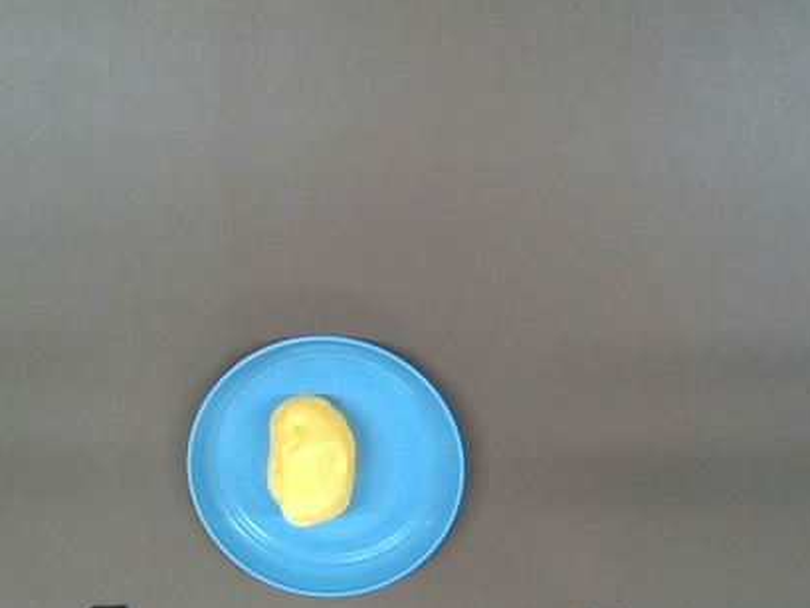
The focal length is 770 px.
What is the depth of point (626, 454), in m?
0.564
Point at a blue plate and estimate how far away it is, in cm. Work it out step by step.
Location: (406, 486)
Edges: (189, 466), (464, 466)
Span in the image = 464 − 189 = 275 px
Real span ≈ 19.9 cm
Distance from the camera = focal length × real span ÷ span in the image = 770 × 19.9 ÷ 275 = 55.7 cm
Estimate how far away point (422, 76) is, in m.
0.508
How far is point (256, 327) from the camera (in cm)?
54.6
